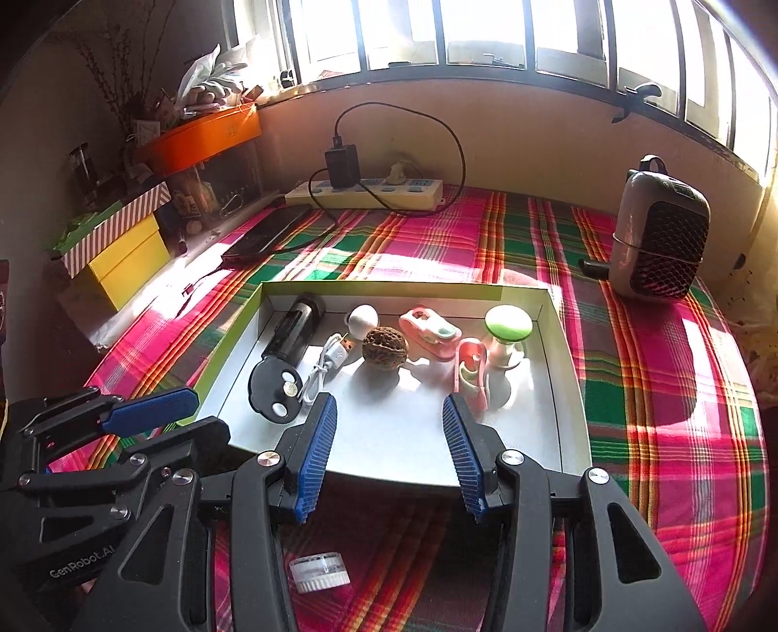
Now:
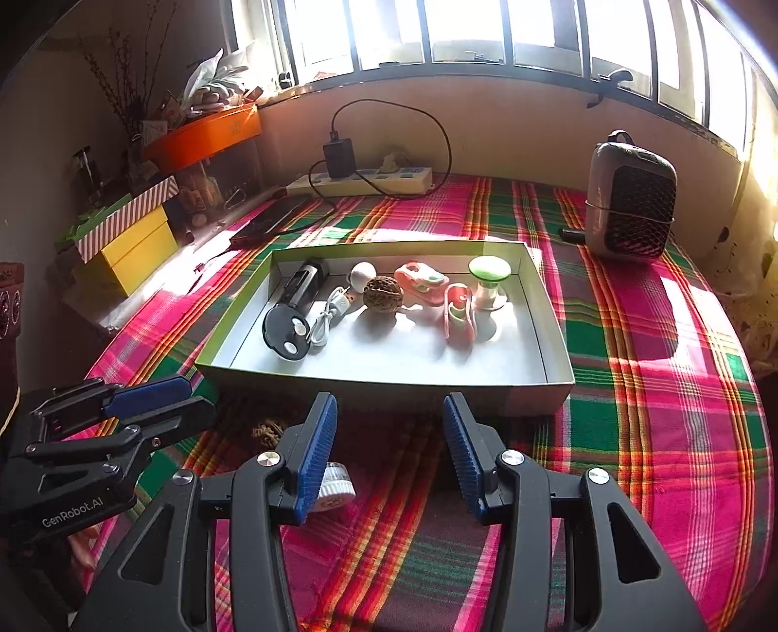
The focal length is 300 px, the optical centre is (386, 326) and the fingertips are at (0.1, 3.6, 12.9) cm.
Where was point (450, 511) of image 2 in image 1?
[447, 596]
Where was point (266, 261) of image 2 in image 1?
[257, 293]
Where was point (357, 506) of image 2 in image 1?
[352, 587]
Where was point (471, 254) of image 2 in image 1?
[487, 298]
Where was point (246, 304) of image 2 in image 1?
[235, 344]
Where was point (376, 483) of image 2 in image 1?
[372, 564]
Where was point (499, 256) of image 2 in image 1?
[519, 306]
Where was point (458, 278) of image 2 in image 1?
[470, 325]
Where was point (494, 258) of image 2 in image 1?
[514, 310]
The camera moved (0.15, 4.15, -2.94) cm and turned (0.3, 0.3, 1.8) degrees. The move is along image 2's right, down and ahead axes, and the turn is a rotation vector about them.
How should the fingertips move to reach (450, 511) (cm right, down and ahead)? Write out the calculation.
Same point in image 1: (447, 596)
Lens distortion: too large to triangulate
Estimated depth ≈ 13.4 cm
Right of the camera ≈ 3.4 cm
Down from the camera ≈ 9.8 cm
Offset = (right, down, depth) − fingertips = (3.4, 9.8, 13.4) − (0.1, 3.6, 12.9) = (3.3, 6.2, 0.5) cm
Would the fingertips close on that exact spot? no
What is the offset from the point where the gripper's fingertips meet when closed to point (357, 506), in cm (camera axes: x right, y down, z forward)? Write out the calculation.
Same point in image 1: (352, 587)
Lens distortion: too large to triangulate
Estimated depth ≈ 14.1 cm
Right of the camera ≈ -1.6 cm
Down from the camera ≈ 9.8 cm
Offset = (right, down, depth) − fingertips = (-1.6, 9.8, 14.1) − (0.1, 3.6, 12.9) = (-1.7, 6.2, 1.2) cm
Would the fingertips close on that exact spot? no
